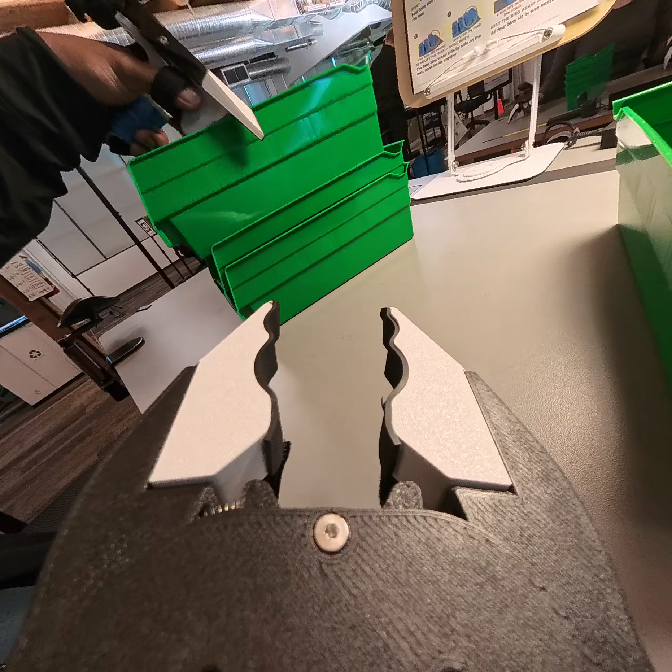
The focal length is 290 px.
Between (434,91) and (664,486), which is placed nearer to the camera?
(664,486)

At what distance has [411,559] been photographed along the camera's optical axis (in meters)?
0.048

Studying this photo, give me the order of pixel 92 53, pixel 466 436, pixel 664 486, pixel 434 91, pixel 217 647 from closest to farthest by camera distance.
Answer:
pixel 217 647, pixel 466 436, pixel 664 486, pixel 92 53, pixel 434 91

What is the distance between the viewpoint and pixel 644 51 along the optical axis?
4.646 feet

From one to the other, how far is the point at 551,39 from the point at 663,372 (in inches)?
20.55

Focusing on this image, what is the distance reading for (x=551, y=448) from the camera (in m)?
0.156

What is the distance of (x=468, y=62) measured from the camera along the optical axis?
1.632 feet

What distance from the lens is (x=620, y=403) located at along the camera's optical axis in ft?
0.526

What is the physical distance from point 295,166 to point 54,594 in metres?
0.360

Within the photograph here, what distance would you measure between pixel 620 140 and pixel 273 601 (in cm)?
36.0

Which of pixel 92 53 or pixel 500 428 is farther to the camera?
pixel 92 53

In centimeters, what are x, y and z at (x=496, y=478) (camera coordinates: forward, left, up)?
(6.4, -3.5, -3.1)

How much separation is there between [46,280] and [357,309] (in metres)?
2.779

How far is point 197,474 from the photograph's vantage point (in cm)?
6.3

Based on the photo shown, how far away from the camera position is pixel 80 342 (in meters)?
0.564

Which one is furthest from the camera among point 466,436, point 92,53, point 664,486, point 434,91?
point 434,91

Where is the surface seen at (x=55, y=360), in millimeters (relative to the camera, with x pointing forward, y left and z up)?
(3071, 2985, -254)

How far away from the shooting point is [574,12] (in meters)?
0.391

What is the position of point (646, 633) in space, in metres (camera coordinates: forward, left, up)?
(0.102, -0.106, -0.101)

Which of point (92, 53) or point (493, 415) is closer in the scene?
point (493, 415)

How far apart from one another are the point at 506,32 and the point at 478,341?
543 mm

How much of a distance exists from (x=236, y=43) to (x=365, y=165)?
6784 millimetres

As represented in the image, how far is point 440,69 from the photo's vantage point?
528mm
